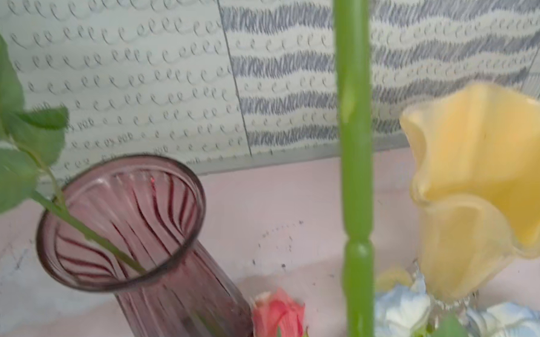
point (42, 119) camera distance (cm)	29.0
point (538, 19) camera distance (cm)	48.5
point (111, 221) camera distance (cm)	31.5
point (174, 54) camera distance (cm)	50.3
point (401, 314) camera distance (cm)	32.4
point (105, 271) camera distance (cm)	29.6
